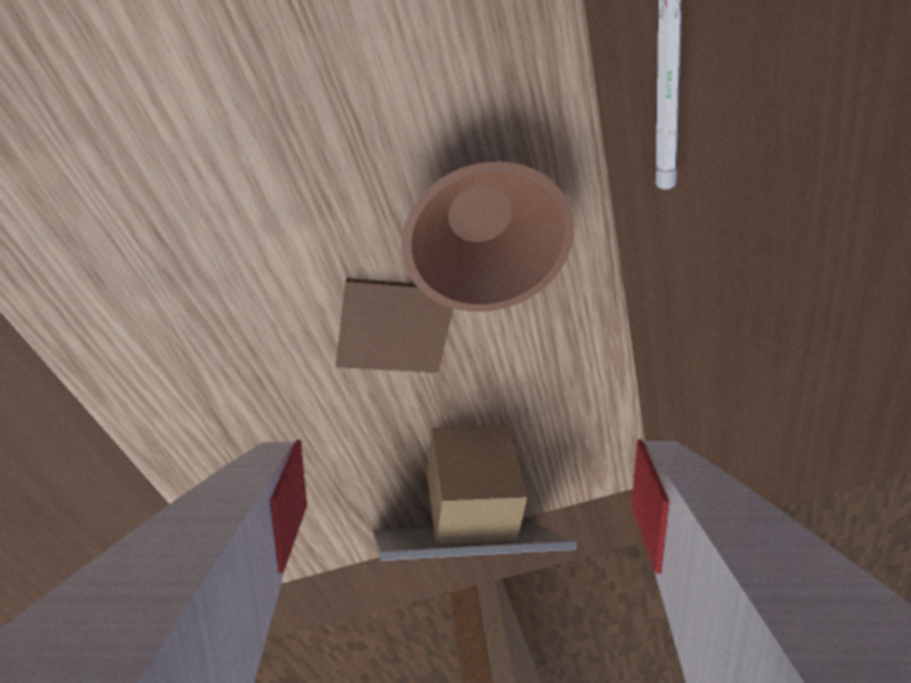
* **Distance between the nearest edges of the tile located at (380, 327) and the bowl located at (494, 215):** 0.019 m
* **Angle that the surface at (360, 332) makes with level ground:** 0°
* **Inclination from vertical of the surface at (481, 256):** 39°
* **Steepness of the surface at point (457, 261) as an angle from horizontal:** 51°
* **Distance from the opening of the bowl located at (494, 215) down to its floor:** 0.026 m
